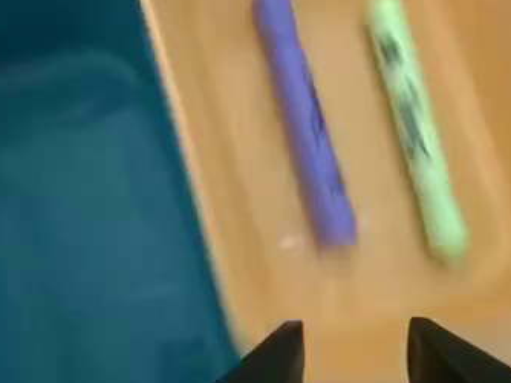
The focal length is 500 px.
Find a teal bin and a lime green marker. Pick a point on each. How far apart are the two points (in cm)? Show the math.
Teal bin: pixel (11, 204), depth ~ 21.3 cm
Lime green marker: pixel (415, 124), depth ~ 21.9 cm
Gap in the image plane ~ 18.0 cm
Depth gap = 21.9 - 21.3 = 0.6 cm
Distance = sqrt(gap in the image plane**2 + depth gap**2) = sqrt(18.0**2 + 0.6**2) = 18.0 cm
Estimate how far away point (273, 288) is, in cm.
21.2
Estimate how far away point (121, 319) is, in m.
0.209
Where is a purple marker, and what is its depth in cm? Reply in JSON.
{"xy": [305, 114], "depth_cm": 21.5}
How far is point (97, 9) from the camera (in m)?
0.198
